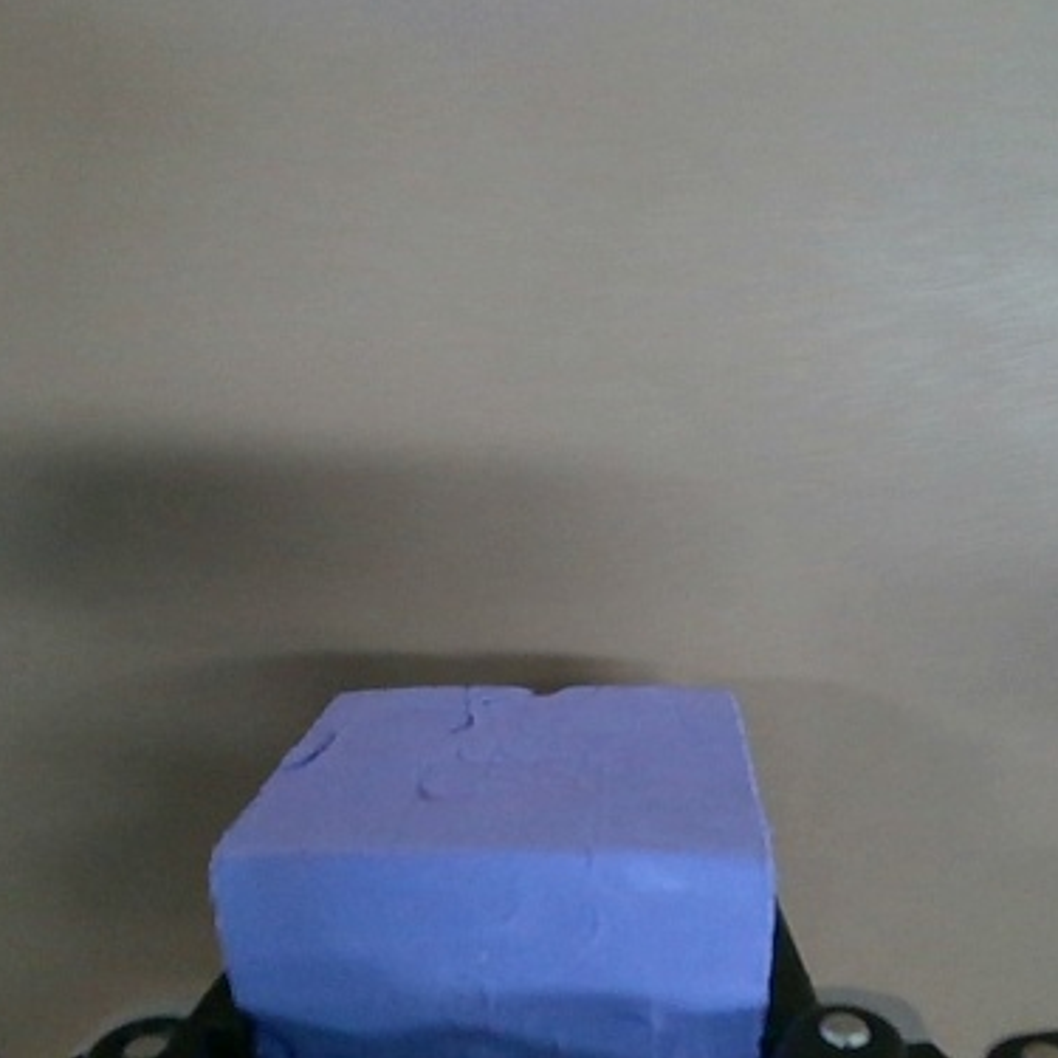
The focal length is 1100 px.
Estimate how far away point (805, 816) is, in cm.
20.5
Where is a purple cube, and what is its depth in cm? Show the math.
Location: (497, 898)
Edges: (224, 942), (771, 942)
Size in the image = 771 - 224 = 547 px
True size ~ 5.9 cm
Distance from the camera = focal length * true size / size in the image = 1100 * 5.9 / 547 = 11.9 cm
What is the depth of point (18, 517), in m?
0.206
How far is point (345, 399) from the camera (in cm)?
20.1
